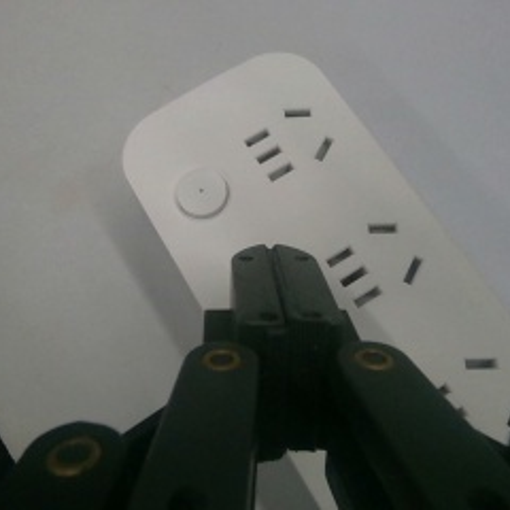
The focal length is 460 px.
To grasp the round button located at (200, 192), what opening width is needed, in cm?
1.4 cm

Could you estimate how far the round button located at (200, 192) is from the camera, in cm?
13.0 cm

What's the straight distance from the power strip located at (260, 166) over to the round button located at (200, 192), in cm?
1.9 cm

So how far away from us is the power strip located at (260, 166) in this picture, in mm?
132 mm

